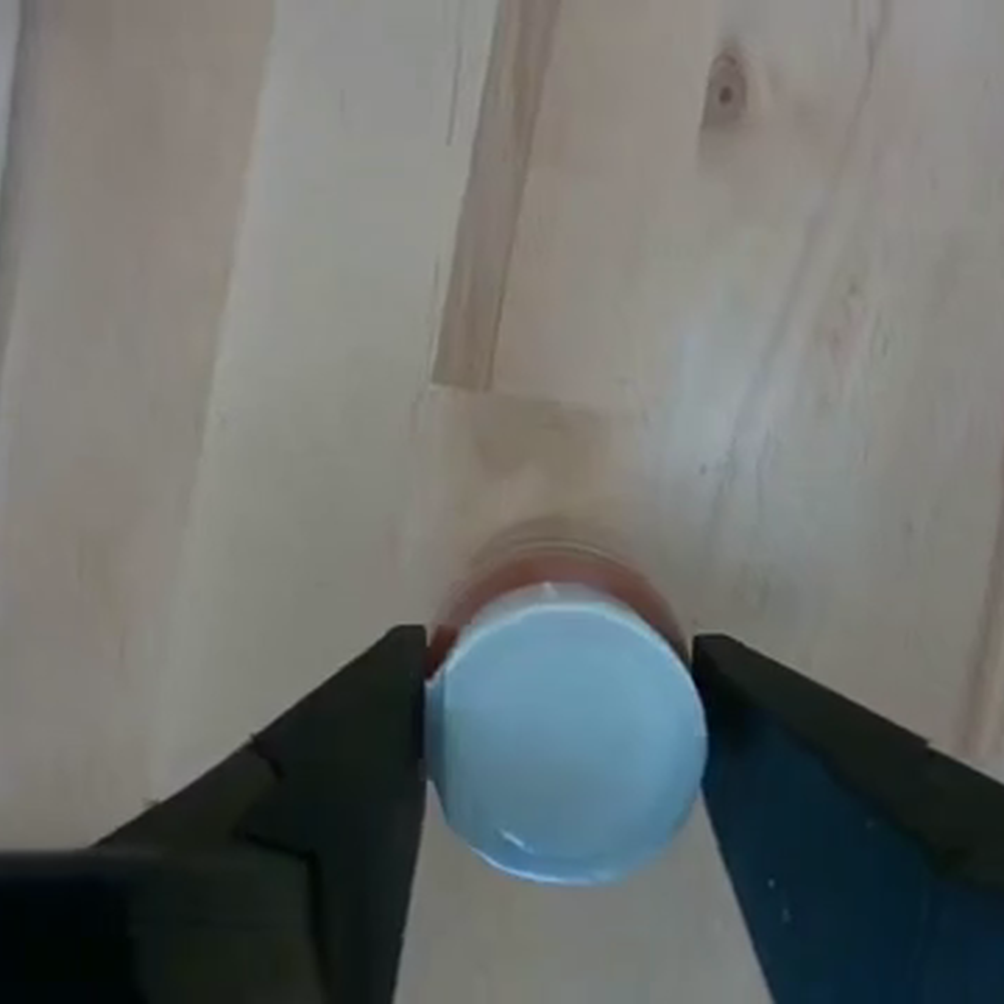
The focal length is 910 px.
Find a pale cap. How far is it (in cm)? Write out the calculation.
Position in the image: (561, 746)
Opposite edges: (453, 651), (677, 830)
Span in the image = sqrt((677 - 453)^2 + (830 - 651)^2) = 287 px
Real span ≈ 2.8 cm
Distance = focal length * real span / span in the image = 910 * 2.8 / 287 = 8.9 cm
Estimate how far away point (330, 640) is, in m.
0.185
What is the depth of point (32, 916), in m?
0.036
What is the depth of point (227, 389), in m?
0.183
